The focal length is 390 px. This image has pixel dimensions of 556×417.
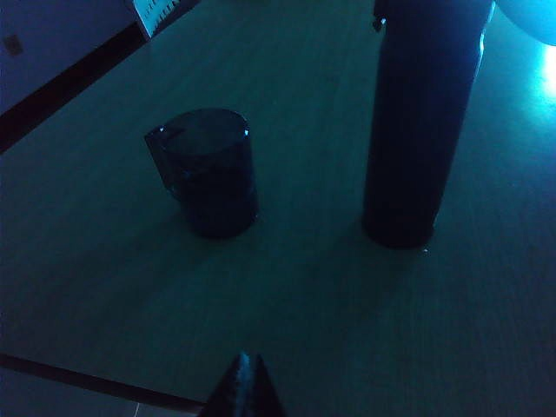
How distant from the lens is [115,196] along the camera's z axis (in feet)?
1.436

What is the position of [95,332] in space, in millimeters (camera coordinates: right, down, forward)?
(-147, 99, 313)

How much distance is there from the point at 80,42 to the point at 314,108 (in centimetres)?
254.0

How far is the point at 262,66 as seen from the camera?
2.181 ft

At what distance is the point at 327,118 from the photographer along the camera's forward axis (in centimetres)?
52.5

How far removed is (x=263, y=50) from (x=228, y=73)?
0.330ft

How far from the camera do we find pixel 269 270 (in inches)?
13.50

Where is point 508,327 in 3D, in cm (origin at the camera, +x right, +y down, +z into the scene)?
(16.4, 8.7, 28.9)

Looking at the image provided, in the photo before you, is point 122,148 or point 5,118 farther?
point 5,118

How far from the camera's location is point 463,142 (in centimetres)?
46.1

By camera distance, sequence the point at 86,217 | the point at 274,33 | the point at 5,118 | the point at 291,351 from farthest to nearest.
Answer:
the point at 5,118
the point at 274,33
the point at 86,217
the point at 291,351

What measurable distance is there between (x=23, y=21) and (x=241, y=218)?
242.2 cm

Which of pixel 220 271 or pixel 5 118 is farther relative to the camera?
pixel 5 118

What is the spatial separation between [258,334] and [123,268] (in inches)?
5.68

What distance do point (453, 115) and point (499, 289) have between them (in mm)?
144

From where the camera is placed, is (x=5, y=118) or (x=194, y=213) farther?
(x=5, y=118)

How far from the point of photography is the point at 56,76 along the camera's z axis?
93.25 inches

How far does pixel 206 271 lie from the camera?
34.9 centimetres

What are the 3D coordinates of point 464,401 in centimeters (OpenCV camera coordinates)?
(11.6, 12.4, 25.3)

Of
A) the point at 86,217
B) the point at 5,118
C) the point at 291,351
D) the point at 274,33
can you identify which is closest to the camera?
the point at 291,351

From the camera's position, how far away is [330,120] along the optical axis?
52.1 cm

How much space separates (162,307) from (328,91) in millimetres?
394

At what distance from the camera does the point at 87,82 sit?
2.566m
